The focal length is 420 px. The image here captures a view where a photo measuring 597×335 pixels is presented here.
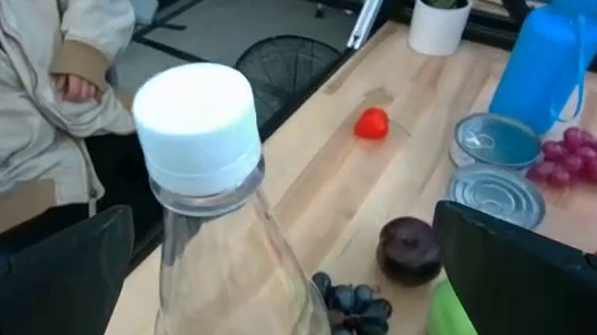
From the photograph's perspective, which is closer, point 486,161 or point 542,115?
point 486,161

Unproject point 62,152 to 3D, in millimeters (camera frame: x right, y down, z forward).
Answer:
(-419, -26, 697)

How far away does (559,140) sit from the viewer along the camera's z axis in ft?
1.714

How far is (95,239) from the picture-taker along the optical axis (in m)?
0.081

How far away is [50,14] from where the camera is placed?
699 millimetres

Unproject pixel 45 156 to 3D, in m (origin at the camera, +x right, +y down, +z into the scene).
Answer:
(-0.436, -0.018, 0.674)

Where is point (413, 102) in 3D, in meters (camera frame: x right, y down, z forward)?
(0.150, -0.086, 0.568)

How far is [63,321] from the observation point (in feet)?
0.232

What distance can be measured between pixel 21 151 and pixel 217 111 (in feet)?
2.314

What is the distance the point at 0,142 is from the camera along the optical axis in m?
0.621

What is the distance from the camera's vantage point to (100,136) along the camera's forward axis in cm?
79.3

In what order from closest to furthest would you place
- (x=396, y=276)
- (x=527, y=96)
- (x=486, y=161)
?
(x=396, y=276) < (x=486, y=161) < (x=527, y=96)

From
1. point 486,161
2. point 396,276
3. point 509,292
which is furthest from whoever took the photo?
point 486,161

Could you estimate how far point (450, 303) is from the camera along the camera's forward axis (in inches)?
12.09

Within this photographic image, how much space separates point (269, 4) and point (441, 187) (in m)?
2.452

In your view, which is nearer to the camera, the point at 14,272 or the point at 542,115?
the point at 14,272

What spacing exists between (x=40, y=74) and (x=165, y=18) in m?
2.049

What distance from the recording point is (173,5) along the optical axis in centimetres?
256.2

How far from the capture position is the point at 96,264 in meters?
0.082

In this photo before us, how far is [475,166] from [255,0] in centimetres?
253.3

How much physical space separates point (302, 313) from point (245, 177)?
81mm

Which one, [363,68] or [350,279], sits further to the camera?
[363,68]

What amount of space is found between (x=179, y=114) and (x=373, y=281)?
32.7 cm
